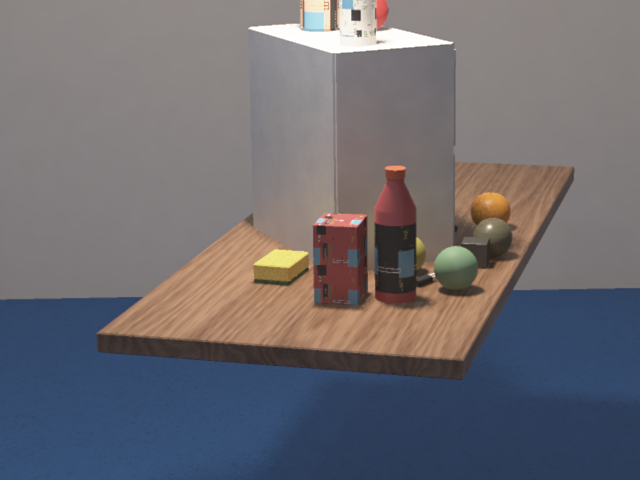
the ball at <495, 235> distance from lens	2.63 m
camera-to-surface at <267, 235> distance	2.82 m
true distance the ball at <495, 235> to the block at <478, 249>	0.05 m
